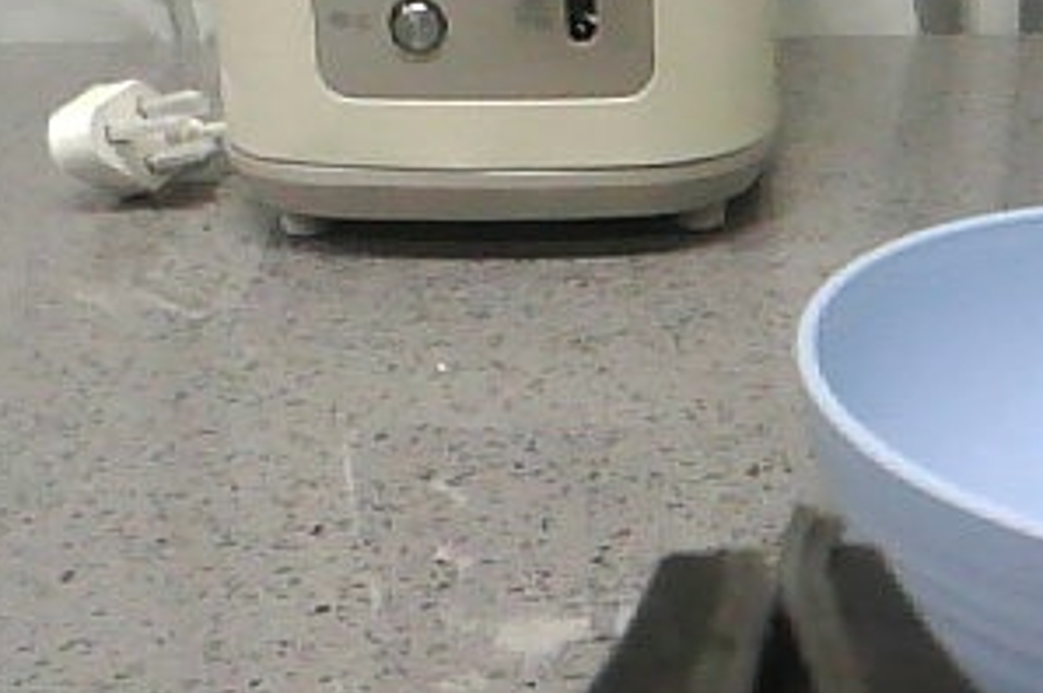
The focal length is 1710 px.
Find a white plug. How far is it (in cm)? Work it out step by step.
Pixel: (127, 134)
Edges: (134, 82), (134, 194)
Size in the image = 194 - 82 = 112 px
Actual size ≈ 3.2 cm
Depth = focal length · actual size / size in the image = 1710 · 3.2 / 112 = 48.9 cm
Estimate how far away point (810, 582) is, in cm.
11.1
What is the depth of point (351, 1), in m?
0.421
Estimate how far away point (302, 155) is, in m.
0.437
